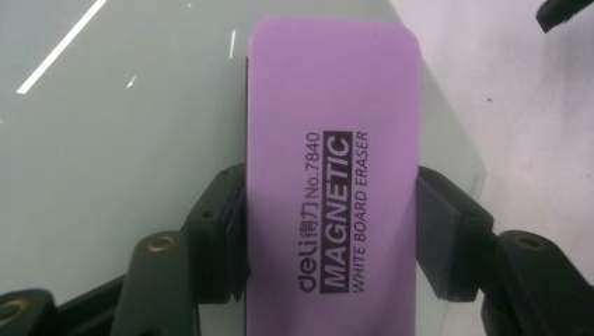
Prompt: How far into the scene is pixel x=434, y=139, counting from the camera? [mm] Digits only.
Response: 191

Prompt: Tell me how far into the scene pixel x=342, y=255 sits, measured from the camera. [mm] Digits only.
Response: 85

Prompt: the depth at pixel x=364, y=144? [mm] Digits only.
Response: 84

Prompt: I'd like the distance from the camera to pixel x=537, y=147. [mm] Digits only.
Response: 236

Prompt: which is nearer, pixel x=303, y=245 or pixel x=517, y=52
Response: pixel x=303, y=245

Prompt: What's the depth of pixel x=329, y=248 in this frame? [mm] Digits only.
Response: 84

